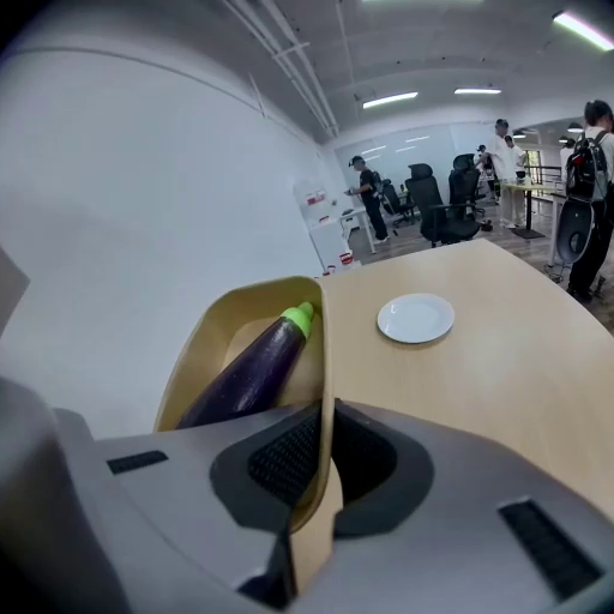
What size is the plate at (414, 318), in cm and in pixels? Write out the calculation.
True size ≈ 15.2 cm
Edges: (377, 318), (455, 318)
Size in pixels = 455 - 377 = 78 px
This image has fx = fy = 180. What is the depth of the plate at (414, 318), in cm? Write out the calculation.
Depth = focal length · true size / size in pixels = 180 · 15.2 / 78 = 35.1 cm
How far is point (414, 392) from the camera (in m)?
0.224
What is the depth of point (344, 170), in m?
3.704
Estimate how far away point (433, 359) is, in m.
0.253
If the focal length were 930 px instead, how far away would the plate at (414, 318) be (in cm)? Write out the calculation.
Depth = focal length · true size / size in pixels = 930 · 15.2 / 78 = 181.2 cm
